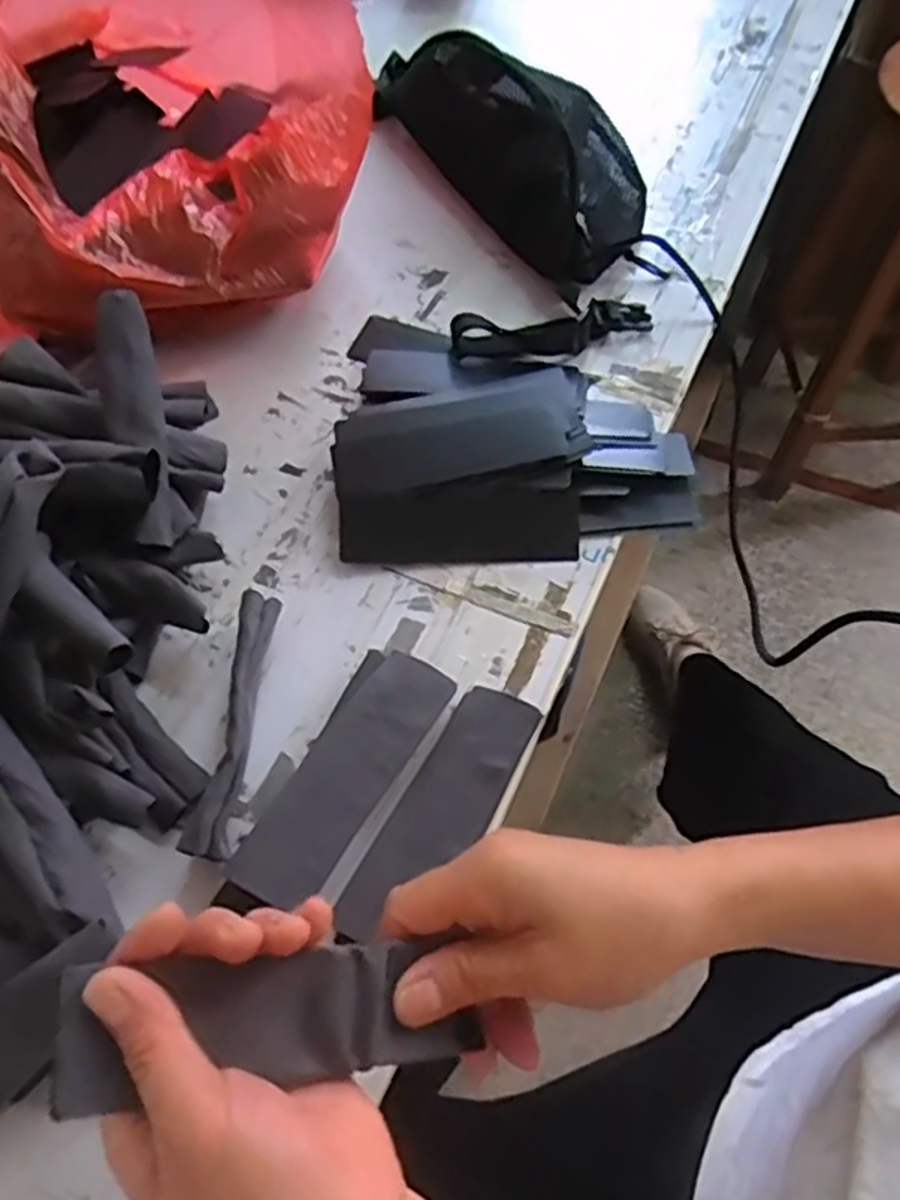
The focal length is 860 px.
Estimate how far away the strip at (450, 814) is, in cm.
45.4
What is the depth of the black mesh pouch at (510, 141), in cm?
70.4
